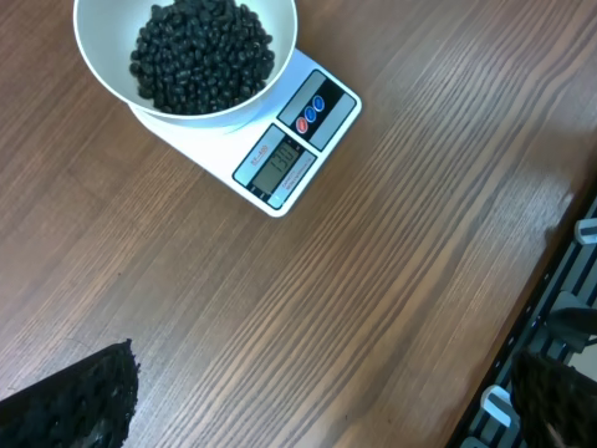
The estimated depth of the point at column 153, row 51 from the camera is 37 cm.
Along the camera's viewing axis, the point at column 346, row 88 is 41 cm out.
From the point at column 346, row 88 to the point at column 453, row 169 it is 14 cm.
